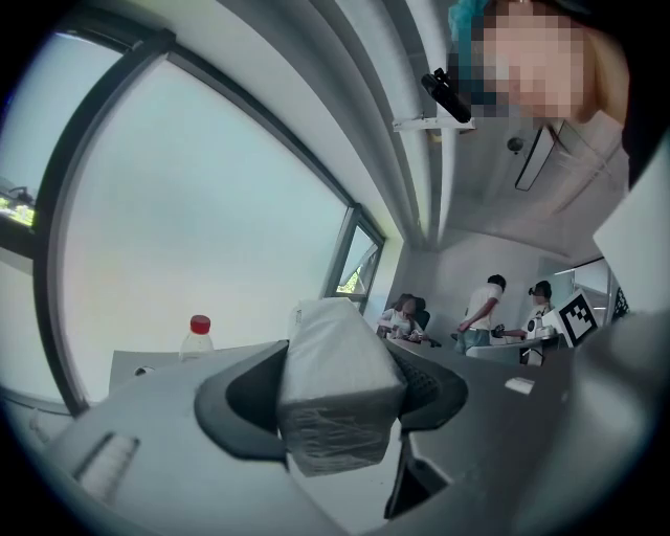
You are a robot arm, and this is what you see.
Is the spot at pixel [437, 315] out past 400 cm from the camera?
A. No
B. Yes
A
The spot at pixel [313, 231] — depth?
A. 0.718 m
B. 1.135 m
B
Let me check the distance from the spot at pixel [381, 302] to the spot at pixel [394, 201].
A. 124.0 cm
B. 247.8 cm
A
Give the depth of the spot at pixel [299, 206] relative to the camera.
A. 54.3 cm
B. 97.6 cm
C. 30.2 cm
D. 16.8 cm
B
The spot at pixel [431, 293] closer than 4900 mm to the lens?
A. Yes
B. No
A
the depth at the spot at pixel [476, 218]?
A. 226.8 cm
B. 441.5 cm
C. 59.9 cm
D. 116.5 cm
A
